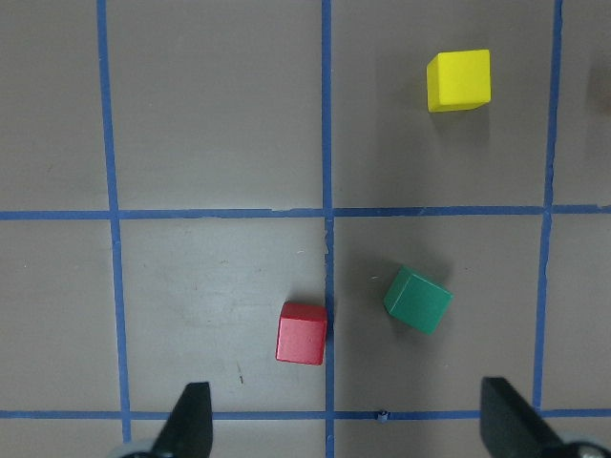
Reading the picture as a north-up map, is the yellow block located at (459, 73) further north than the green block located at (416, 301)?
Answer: Yes
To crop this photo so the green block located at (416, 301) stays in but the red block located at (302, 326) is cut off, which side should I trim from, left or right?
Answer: Left
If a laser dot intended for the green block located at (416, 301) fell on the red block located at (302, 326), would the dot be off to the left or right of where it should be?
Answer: Left
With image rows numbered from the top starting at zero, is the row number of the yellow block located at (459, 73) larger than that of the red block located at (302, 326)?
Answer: No
